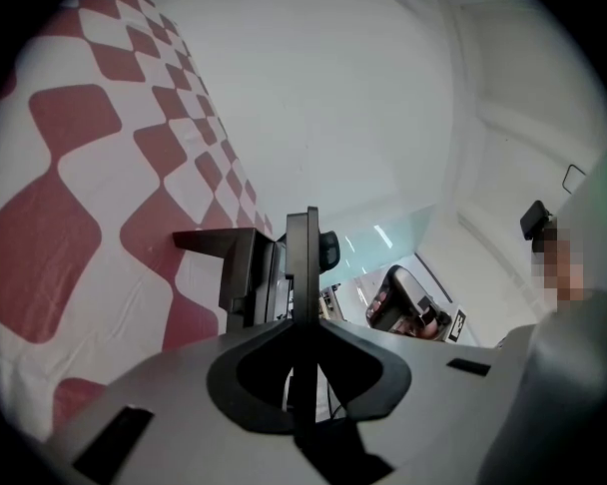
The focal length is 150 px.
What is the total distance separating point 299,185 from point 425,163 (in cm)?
120.6

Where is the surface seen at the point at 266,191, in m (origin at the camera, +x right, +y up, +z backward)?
(-0.282, 0.390, -1.096)

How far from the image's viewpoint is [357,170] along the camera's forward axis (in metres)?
1.093

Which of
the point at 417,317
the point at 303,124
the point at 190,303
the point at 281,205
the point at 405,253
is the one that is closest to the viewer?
the point at 190,303

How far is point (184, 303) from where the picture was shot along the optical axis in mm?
112

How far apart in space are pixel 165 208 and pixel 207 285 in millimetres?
96

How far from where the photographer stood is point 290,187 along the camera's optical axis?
110.9 centimetres

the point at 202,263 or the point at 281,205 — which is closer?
the point at 202,263

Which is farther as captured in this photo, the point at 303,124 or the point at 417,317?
the point at 303,124

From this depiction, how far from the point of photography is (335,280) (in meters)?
2.063

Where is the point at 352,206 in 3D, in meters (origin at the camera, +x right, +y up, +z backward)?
(0.445, 0.331, -1.310)

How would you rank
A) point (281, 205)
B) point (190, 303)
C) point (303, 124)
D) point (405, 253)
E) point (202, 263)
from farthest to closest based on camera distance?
point (405, 253) > point (281, 205) > point (303, 124) > point (202, 263) > point (190, 303)

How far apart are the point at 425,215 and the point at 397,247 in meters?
0.536

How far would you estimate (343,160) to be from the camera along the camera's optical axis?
3.371ft

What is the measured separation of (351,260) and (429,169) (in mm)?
1319

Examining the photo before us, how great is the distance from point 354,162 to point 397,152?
1.303 ft

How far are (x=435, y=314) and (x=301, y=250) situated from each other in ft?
0.813

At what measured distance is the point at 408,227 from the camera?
5.068 ft

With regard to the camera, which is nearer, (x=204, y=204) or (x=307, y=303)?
(x=307, y=303)

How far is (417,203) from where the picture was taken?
136.7 centimetres

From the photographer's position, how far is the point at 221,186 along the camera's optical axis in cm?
27.0

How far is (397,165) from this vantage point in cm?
109.0

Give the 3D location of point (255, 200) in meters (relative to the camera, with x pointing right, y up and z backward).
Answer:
(-0.162, 0.143, -0.487)
